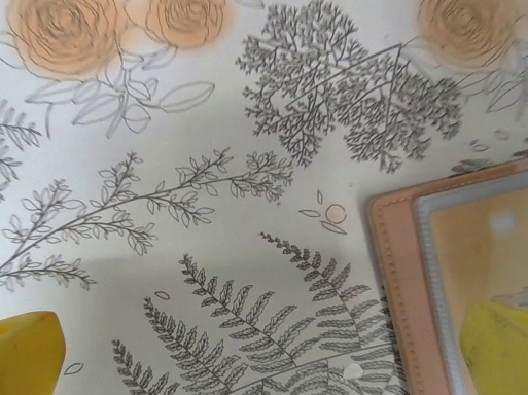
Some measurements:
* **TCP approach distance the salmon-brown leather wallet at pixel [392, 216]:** 5.4 centimetres
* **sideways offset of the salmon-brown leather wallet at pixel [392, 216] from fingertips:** 4.8 centimetres to the right
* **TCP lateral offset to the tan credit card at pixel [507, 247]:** 8.9 centimetres to the right
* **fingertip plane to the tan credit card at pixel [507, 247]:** 4.8 centimetres
